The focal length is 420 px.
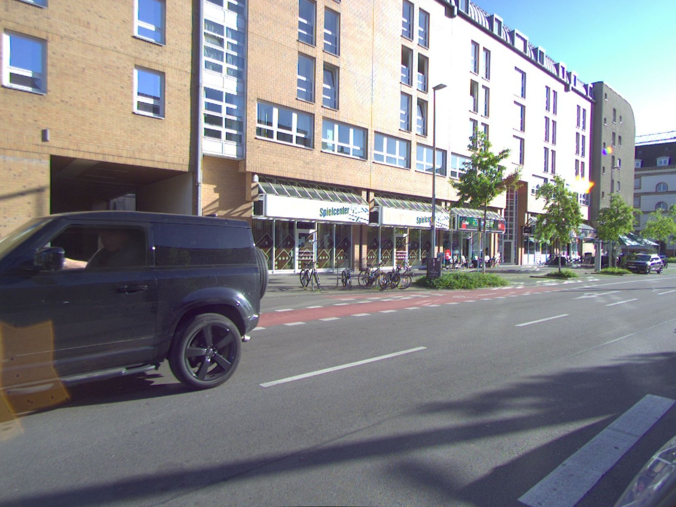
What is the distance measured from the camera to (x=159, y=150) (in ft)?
53.2

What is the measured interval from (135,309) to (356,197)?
19465 millimetres

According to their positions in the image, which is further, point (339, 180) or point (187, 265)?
point (339, 180)

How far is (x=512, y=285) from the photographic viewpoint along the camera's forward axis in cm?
1969

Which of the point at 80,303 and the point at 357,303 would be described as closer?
the point at 80,303

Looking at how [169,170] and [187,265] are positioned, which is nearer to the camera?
[187,265]

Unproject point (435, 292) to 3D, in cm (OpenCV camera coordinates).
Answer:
(365, 140, 1571)

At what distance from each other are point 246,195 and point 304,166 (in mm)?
3391

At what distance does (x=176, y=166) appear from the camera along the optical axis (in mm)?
16658

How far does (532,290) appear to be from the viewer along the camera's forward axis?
1727 centimetres

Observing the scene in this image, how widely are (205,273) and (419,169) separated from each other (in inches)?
938

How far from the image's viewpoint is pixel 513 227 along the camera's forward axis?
38.5 m

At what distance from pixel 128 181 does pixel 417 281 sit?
15.2m

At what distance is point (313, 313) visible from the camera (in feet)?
33.2

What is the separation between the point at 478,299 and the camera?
1340 centimetres

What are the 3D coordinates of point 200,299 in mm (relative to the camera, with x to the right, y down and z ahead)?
(-1493, 480, 4525)

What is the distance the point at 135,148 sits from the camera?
15627 mm

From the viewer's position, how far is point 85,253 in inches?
149

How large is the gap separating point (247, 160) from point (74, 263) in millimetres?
15546

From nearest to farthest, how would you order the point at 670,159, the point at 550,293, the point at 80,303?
the point at 80,303 < the point at 550,293 < the point at 670,159

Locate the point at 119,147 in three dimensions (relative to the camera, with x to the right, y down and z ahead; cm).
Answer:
(-806, -377, 1529)

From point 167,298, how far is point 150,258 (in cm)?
50

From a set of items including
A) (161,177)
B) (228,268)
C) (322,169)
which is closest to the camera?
(228,268)
